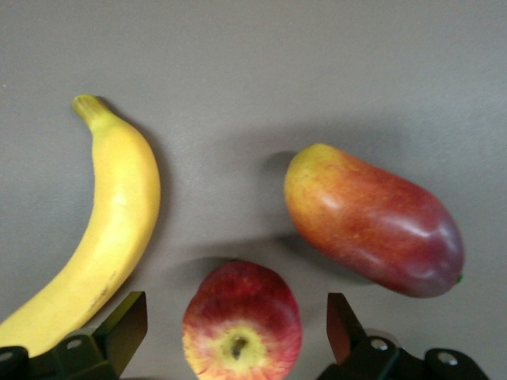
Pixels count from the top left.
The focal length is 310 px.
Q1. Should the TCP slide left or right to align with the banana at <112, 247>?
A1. For the banana at <112, 247>, it's left.

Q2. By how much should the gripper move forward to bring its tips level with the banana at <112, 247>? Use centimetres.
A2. That'd be 2.5 cm.

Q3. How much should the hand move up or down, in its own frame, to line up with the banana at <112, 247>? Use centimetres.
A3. Move 2.7 cm up.

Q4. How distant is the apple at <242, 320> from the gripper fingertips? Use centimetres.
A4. Close to 0.6 cm.

